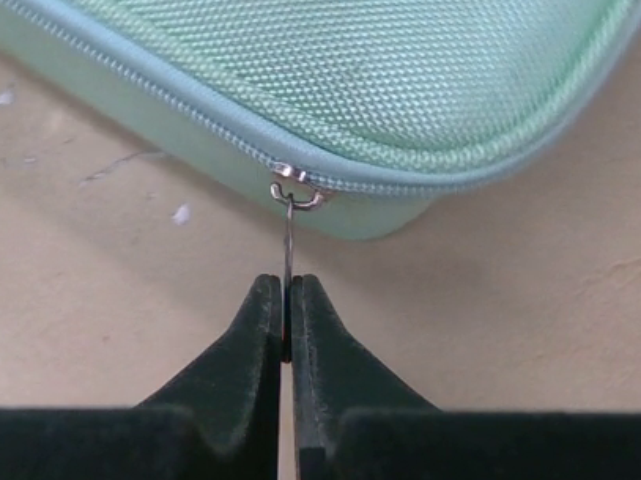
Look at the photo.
[request] How far back from the lens is the spot at <548, 76>?
1. 3 inches
2. 5 inches
3. 4 inches
[reply] 2. 5 inches
[request] How far back from the lens is the spot at <221, 244>?
1. 17 inches
2. 5 inches
3. 9 inches
4. 32 inches
[reply] 3. 9 inches
[request] How far back from the lens is the spot at <471, 358>?
1. 15 inches
2. 9 inches
[reply] 2. 9 inches
[request] How far back from the lens is the spot at <394, 361>?
1. 5 inches
2. 9 inches
3. 17 inches
[reply] 2. 9 inches
[request] How far back from the lens is the spot at <375, 150>?
1. 5 inches
2. 3 inches
3. 2 inches
[reply] 1. 5 inches
[request] How far back from the lens is the spot at <380, 395>?
1. 3 inches
2. 1 inch
3. 2 inches
[reply] 1. 3 inches
[request] Please tell me the depth of the spot at <144, 158> as seen from the camera.
1. 9 inches
2. 19 inches
[reply] 1. 9 inches
[request] Measure how far the spot at <548, 76> and the spot at <221, 244> are from each other.
1. 5 inches
2. 9 inches
3. 3 inches
[reply] 1. 5 inches
